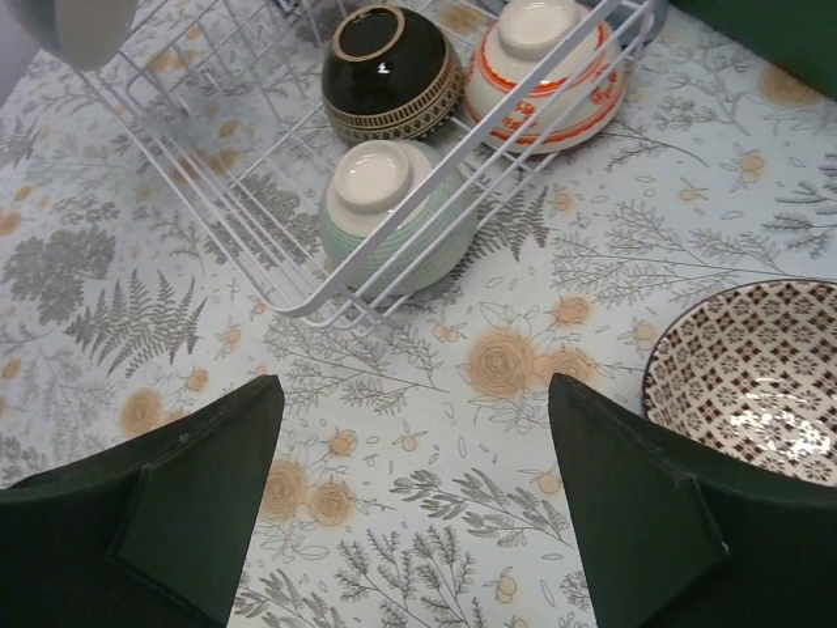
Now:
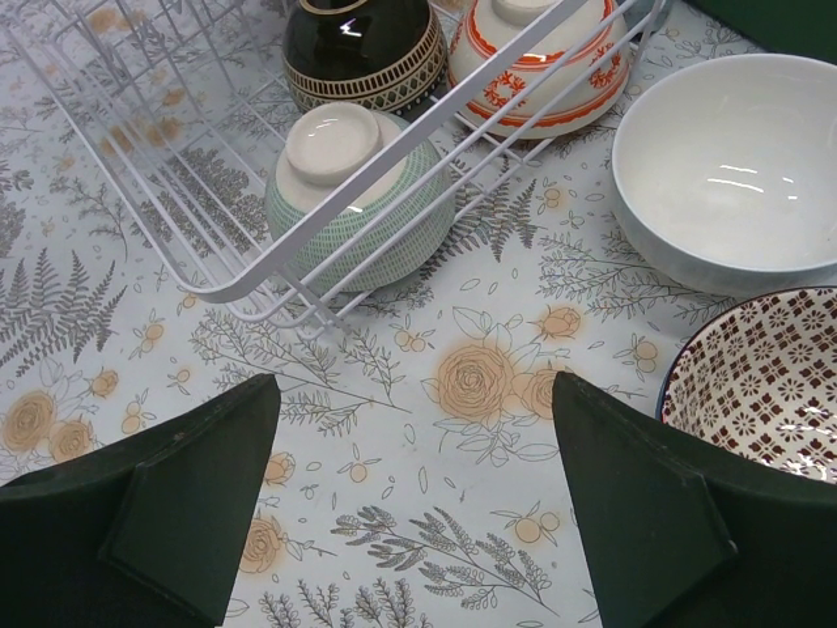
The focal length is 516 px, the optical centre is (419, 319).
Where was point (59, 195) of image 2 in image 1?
[141, 222]
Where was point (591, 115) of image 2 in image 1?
[595, 127]
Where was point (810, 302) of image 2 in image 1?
[765, 293]
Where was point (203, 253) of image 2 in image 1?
[267, 266]
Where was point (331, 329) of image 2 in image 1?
[380, 327]
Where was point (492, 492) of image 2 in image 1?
[519, 455]
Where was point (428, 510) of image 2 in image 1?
[467, 471]
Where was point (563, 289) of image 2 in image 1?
[573, 282]
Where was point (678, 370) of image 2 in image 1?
[657, 354]
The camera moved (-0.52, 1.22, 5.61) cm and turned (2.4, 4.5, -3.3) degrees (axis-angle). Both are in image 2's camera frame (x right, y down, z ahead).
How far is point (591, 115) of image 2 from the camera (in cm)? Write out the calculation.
Match in image 1: (595, 127)
Lens distortion: small
With the camera's turn undone = (595, 127) rotated by (-2.4, -4.5, 3.3) degrees = (558, 164)
Shift in y = 164 − 115 = 49 px
Pixels from centre = 164 − 319 = -155 px
Depth = (focal length × move down − pixels from centre × move ahead) / shift = (516 × 1.22 − (-155) × 5.61) / 49 = (629.52 − (-869.55)) / 49 = 1499.07 / 49 = 30.6 cm
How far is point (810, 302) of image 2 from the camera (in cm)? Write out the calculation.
Match in image 1: (765, 293)
Lens distortion: small
With the camera's turn undone = (765, 293) rotated by (-2.4, -4.5, 3.3) degrees = (709, 333)
Shift in x = 709 − 810 = -101 px
Pixels from centre = 709 − 419 = 290 px
Depth = (focal length × move right − pixels from centre × move ahead) / shift = (516 × (-0.52) − 290 × 5.61) / (-101) = (-268.32 − 1626.9) / (-101) = -1895.22 / (-101) = 18.8 cm
